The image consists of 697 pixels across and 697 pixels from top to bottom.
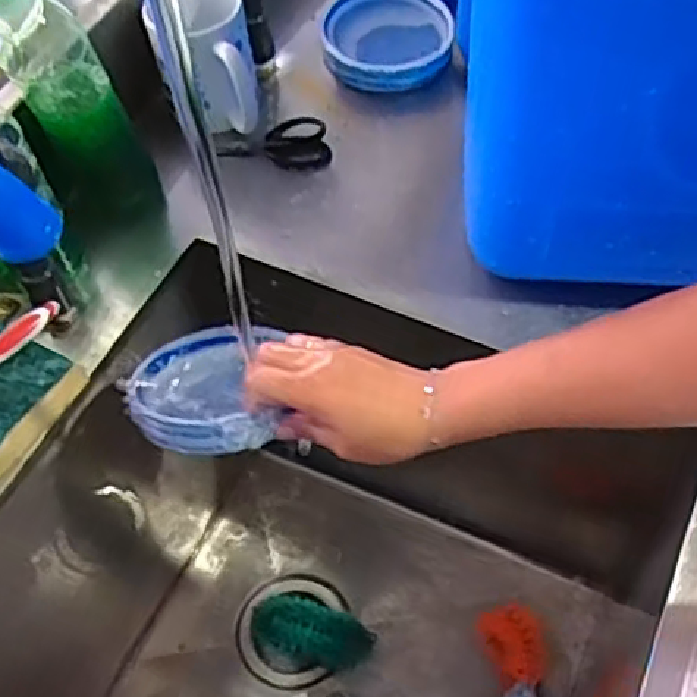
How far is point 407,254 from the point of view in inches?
26.55

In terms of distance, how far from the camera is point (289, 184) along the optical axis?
723 millimetres

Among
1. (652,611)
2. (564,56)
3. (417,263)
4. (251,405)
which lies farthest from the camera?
(652,611)

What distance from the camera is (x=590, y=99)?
0.48 meters

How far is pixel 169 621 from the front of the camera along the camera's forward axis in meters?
0.92

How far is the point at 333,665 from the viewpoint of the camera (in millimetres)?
824

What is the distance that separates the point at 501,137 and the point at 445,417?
17.7cm

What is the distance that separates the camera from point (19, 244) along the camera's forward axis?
24.5cm

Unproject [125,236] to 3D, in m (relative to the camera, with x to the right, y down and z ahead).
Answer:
(-0.190, -0.094, 0.735)

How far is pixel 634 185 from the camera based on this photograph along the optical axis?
1.707ft

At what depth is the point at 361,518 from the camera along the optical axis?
926 mm

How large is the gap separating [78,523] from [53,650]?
132mm

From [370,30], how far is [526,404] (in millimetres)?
478

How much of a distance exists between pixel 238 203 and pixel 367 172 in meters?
0.11

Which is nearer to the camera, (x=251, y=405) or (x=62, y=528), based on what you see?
(x=251, y=405)

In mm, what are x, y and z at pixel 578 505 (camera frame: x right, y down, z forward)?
(229, 156, 802)

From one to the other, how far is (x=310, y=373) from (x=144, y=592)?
0.51 metres

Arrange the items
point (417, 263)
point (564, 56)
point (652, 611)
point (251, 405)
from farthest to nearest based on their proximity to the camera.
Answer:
point (652, 611) → point (417, 263) → point (251, 405) → point (564, 56)

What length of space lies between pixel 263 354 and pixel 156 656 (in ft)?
1.73

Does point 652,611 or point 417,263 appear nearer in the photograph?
point 417,263

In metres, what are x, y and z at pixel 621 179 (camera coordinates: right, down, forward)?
(0.171, -0.105, 0.519)

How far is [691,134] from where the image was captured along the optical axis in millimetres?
486

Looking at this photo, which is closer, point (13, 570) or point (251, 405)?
point (251, 405)
